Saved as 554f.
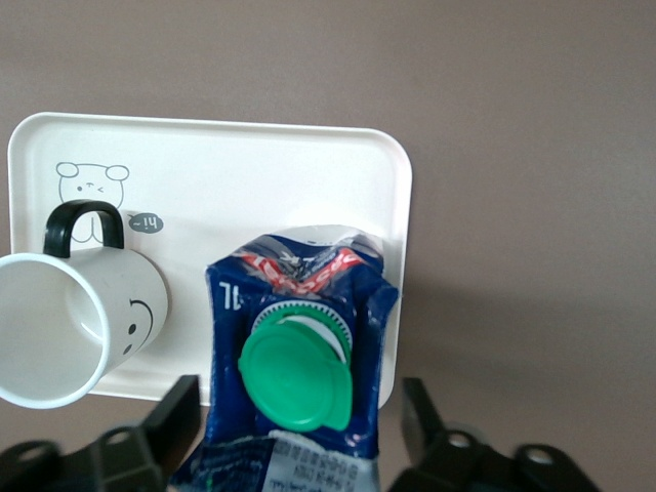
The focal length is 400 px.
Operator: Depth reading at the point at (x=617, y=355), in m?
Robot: 0.300
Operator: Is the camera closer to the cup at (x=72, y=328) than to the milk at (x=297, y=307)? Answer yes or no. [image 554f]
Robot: no
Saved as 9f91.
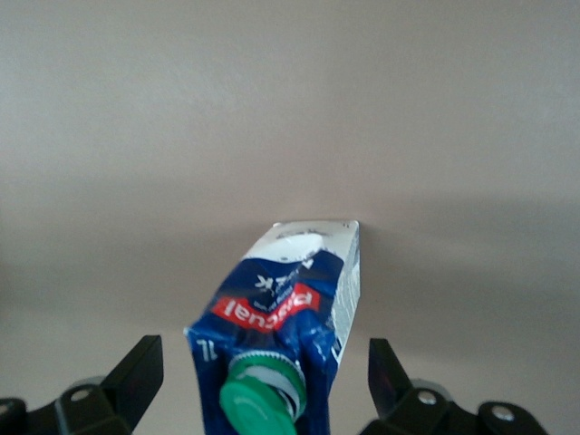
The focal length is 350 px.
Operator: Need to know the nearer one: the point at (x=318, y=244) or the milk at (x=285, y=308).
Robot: milk at (x=285, y=308)
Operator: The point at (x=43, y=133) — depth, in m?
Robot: 0.337
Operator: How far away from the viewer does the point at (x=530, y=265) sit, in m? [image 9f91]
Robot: 0.285
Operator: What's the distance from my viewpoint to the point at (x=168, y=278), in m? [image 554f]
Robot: 0.315
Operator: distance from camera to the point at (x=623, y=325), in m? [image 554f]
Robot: 0.297
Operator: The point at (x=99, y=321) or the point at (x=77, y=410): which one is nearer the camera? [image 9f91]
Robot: point at (x=77, y=410)
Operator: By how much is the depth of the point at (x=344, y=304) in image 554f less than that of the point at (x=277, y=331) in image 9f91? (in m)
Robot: 0.022
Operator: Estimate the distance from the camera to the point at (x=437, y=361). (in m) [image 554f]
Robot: 0.310
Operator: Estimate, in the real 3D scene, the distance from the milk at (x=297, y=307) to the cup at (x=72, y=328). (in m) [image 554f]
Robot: 0.270
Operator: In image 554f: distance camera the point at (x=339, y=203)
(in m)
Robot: 0.299
